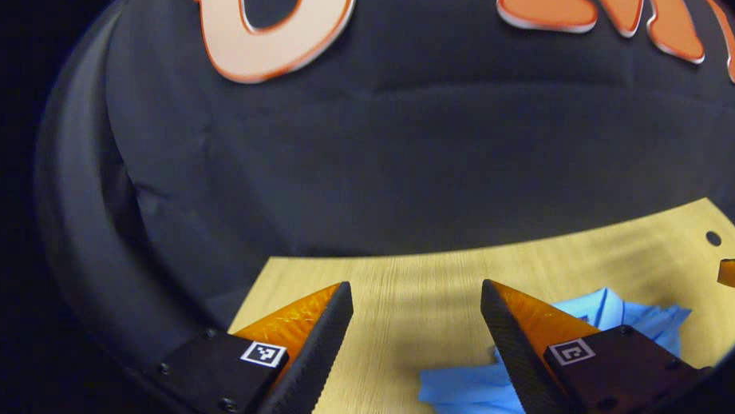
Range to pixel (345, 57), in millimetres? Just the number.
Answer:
242
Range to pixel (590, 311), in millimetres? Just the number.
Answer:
217
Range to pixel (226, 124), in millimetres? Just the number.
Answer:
337
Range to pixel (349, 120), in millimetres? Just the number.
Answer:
294
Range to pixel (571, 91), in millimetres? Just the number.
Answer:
189
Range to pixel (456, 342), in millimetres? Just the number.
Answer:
277
